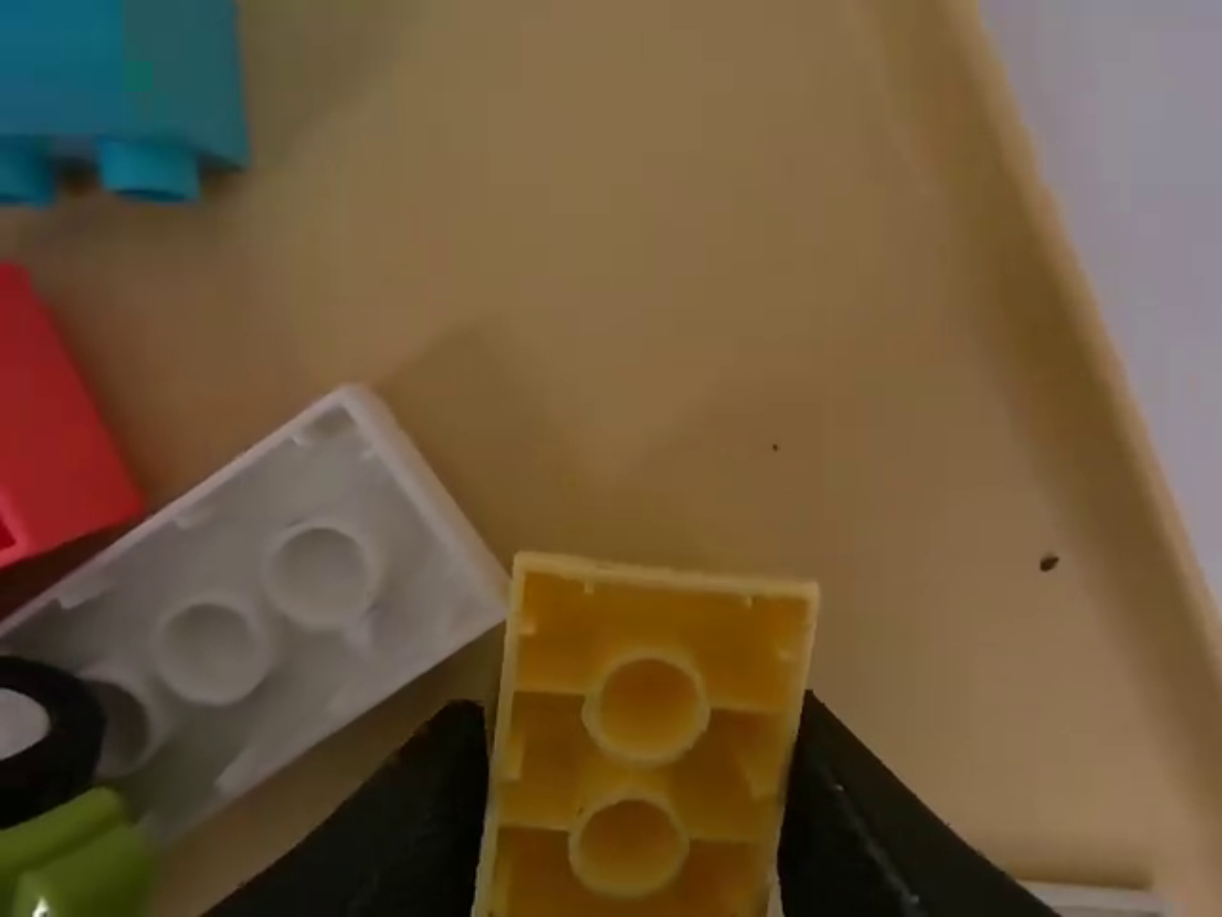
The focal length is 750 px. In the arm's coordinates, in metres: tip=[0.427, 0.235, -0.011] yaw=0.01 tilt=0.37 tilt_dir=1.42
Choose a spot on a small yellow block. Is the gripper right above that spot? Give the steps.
Small yellow block: pixel (653, 619)
Going straight down, the gripper lands at: (631, 736)
Gap right in the image: about 0.002 m
Gap up in the image: about 0.019 m
Image right, in the arm's axes = (cos(yaw), sin(yaw)) = (cos(0.01), sin(0.01)) = (1.000, 0.010)
Image up, in the arm's axes = (-sin(yaw), cos(yaw)) = (-0.010, 1.000)
Move = gap right * image right + gap up * image up = 0.002 * (1.000, 0.010) + 0.019 * (-0.010, 1.000) = (0.002, 0.019) m
Goal = tip + move = (0.427, 0.235) + (0.002, 0.019) = (0.429, 0.254) m
Length of the move = sqrt(0.002^2 + 0.019^2) = 0.019 m
Lined up (within 0.02 m)? 0.019 < 0.02, so yes
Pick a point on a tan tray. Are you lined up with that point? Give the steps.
Tan tray: pixel (764, 287)
Going straight down, the gripper lands at: (631, 736)
Gap right in the image: about 0.018 m
Gap up in the image: about 0.057 m
Image right, in the arm's axes = (cos(yaw), sin(yaw)) = (cos(0.01), sin(0.01)) = (1.000, 0.010)
Image up, in the arm's axes = (-sin(yaw), cos(yaw)) = (-0.010, 1.000)
Move = gap right * image right + gap up * image up = 0.018 * (1.000, 0.010) + 0.057 * (-0.010, 1.000) = (0.017, 0.057) m
Goal = tip + move = (0.427, 0.235) + (0.017, 0.057) = (0.444, 0.292) m
Length of the move = sqrt(0.017^2 + 0.057^2) = 0.059 m
Lined up (within 0.02 m)? 0.059 >= 0.02, so no
